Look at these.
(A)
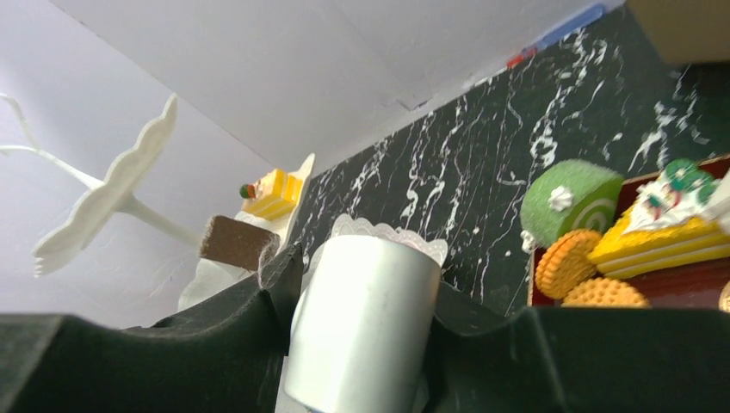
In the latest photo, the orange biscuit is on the right.
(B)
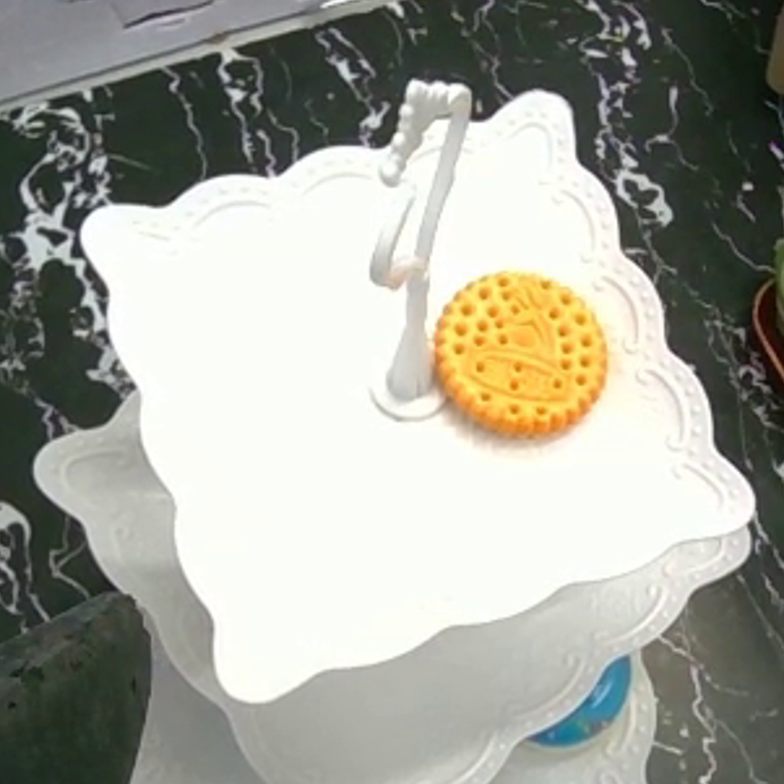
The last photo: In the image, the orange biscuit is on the right.
